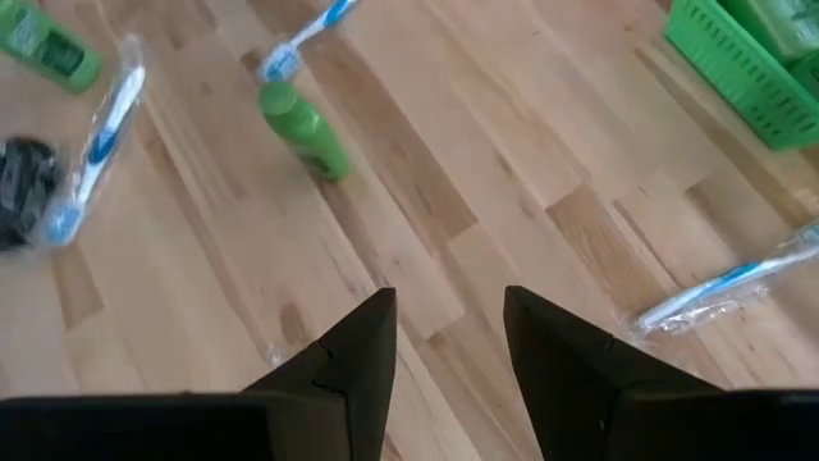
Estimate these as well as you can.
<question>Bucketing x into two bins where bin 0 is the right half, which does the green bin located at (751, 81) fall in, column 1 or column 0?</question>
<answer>Column 0</answer>
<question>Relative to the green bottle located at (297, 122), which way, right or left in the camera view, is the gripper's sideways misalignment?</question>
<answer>Right</answer>
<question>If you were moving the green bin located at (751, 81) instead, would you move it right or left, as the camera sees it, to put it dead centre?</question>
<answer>Left</answer>
